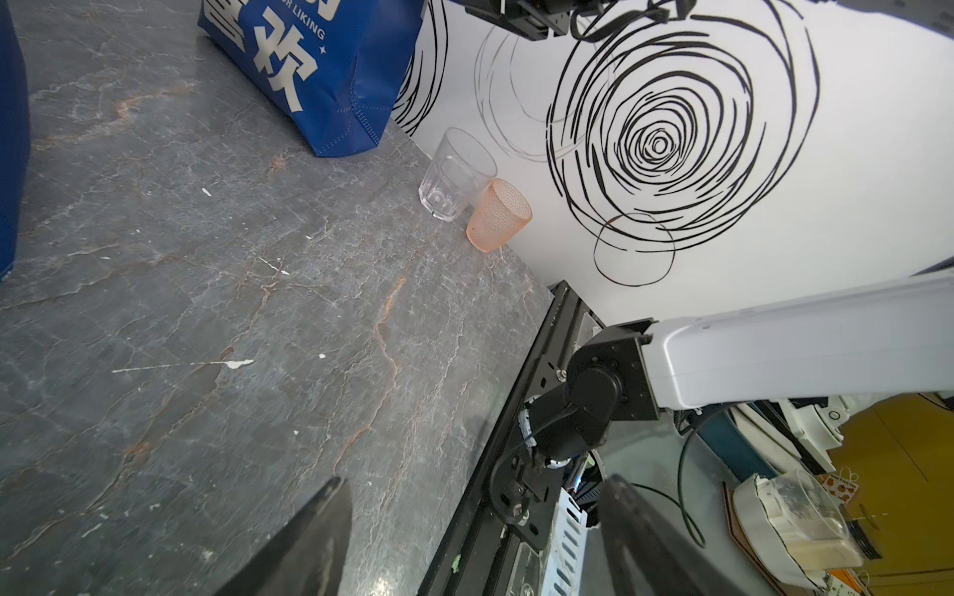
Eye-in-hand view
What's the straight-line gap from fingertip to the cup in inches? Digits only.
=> 15.0
